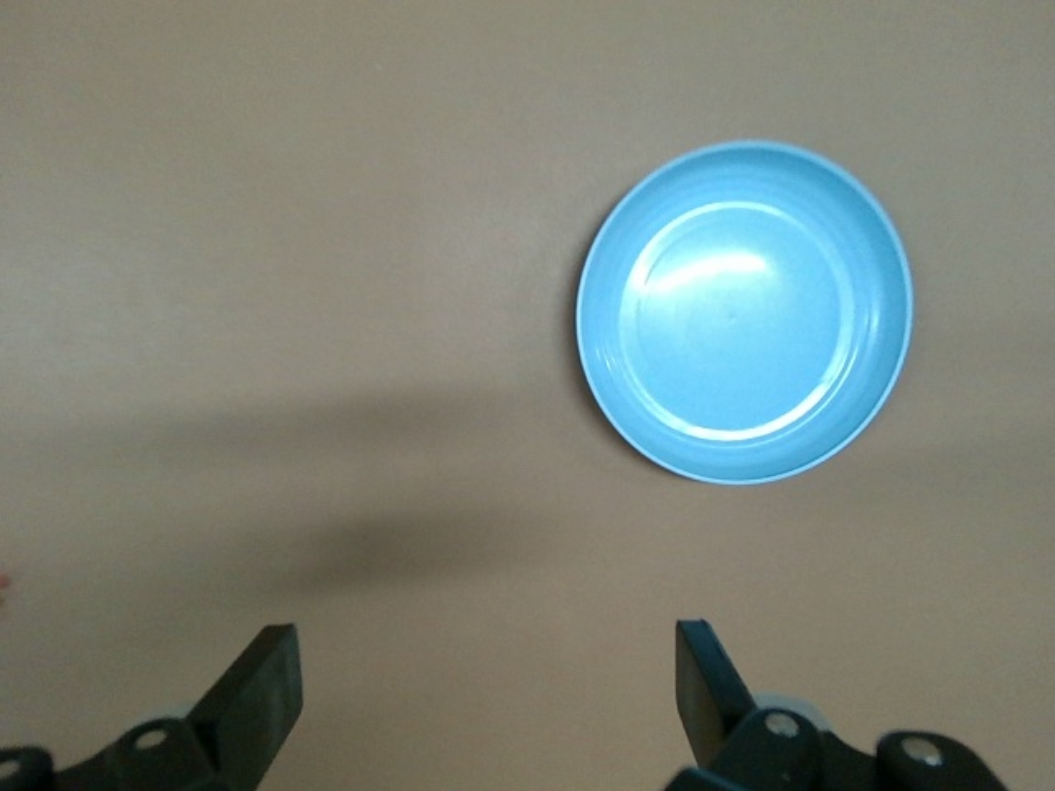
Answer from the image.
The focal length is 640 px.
### Wider than 11 centimeters? I mean the blue plate near (745,317). (yes/no)
Yes

